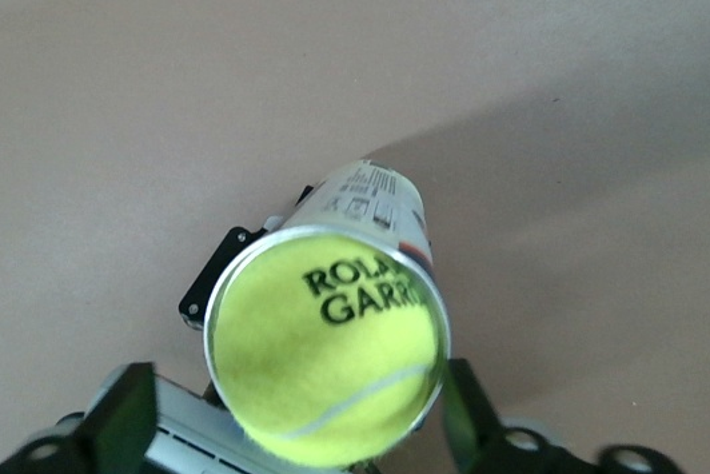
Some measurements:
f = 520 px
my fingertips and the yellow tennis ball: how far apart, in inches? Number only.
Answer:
1.4
